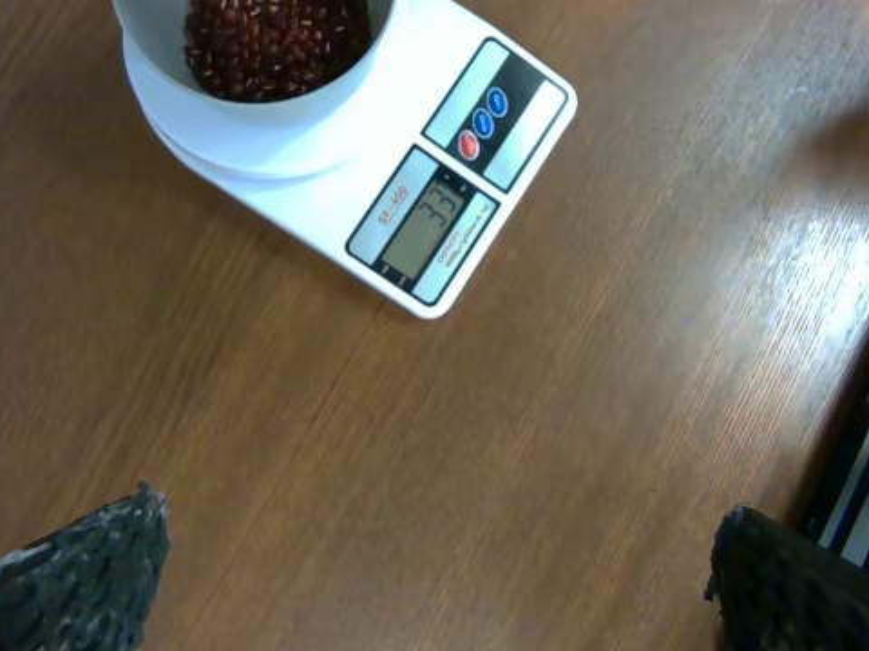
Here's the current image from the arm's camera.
fingertips to the scale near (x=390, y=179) ... 0.239 m
the bowl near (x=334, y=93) from gripper fingertips ... 0.214 m
